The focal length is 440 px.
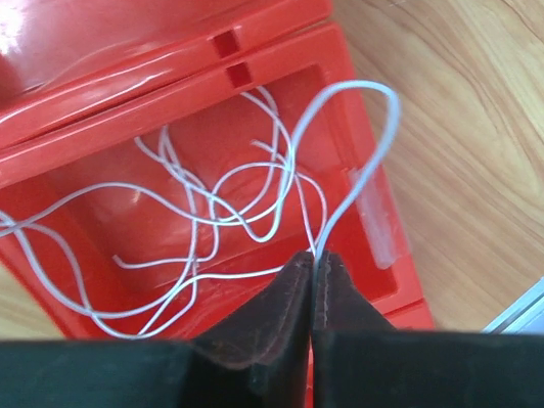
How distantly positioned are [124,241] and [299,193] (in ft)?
0.327

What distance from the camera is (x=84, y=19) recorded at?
0.671 feet

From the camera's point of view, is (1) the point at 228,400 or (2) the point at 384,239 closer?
(1) the point at 228,400

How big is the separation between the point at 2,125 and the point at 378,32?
0.160 metres

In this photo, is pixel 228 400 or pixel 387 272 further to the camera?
pixel 387 272

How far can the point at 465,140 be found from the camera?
234mm

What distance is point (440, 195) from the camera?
0.817ft

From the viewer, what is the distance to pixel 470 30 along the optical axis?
0.209 m

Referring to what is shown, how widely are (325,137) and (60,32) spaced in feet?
0.422

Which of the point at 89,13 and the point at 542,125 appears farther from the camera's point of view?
the point at 542,125

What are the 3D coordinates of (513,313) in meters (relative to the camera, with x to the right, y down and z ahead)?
(0.183, 0.083, 0.308)

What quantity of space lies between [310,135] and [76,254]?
0.439 feet

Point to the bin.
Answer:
(105, 31)

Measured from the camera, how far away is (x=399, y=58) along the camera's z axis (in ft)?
0.705

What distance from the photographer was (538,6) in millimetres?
204

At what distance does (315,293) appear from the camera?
0.106m

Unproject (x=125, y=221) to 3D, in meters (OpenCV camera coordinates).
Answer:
(-0.077, 0.009, 0.247)

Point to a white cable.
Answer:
(351,142)

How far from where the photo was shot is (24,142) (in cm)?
14.9
